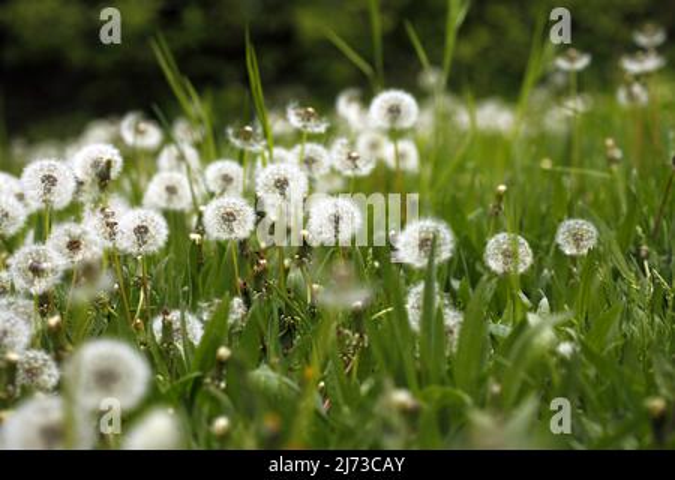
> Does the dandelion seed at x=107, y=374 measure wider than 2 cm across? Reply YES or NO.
YES
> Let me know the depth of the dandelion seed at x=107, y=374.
76.5 cm
